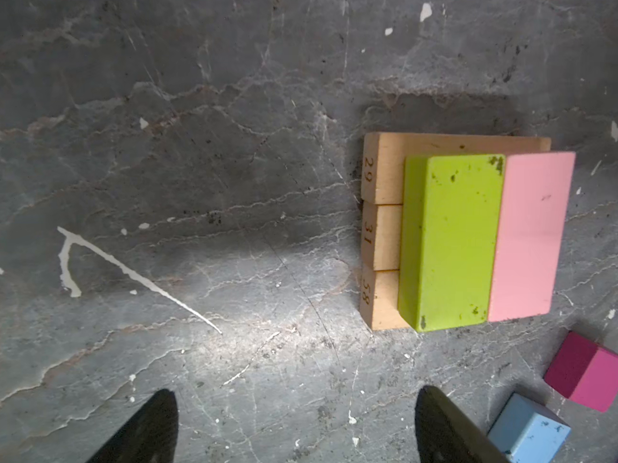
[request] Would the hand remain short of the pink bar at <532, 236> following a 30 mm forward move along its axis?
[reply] Yep.
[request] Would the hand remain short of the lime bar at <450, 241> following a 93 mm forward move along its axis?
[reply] Nope.
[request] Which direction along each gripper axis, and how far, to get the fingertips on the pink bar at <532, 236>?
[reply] You'd move 0.091 m right, 0.029 m up and 0.046 m forward.
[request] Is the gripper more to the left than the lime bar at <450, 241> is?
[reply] Yep.
